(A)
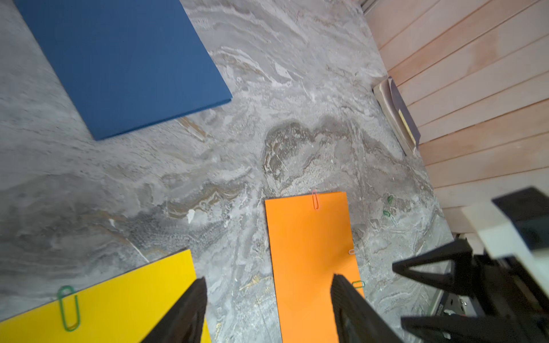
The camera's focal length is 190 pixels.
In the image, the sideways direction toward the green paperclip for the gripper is left.
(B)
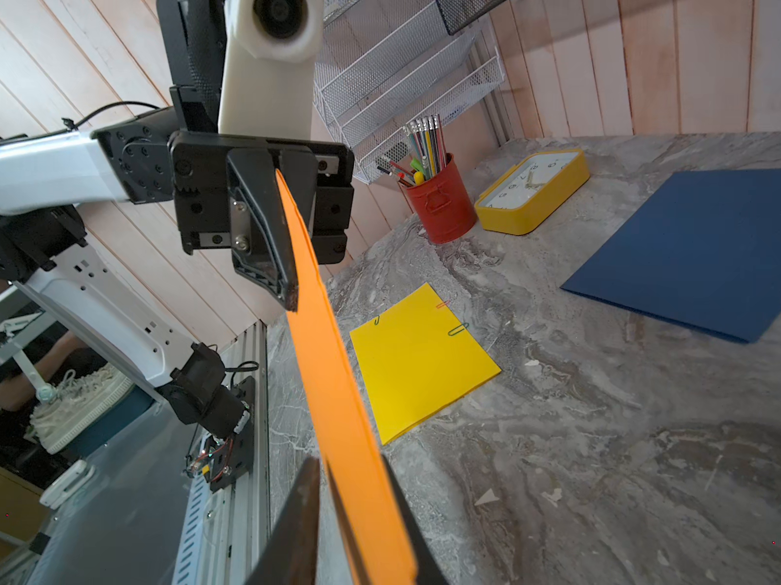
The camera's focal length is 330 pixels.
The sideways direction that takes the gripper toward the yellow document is right.
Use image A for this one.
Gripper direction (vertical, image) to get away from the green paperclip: up.
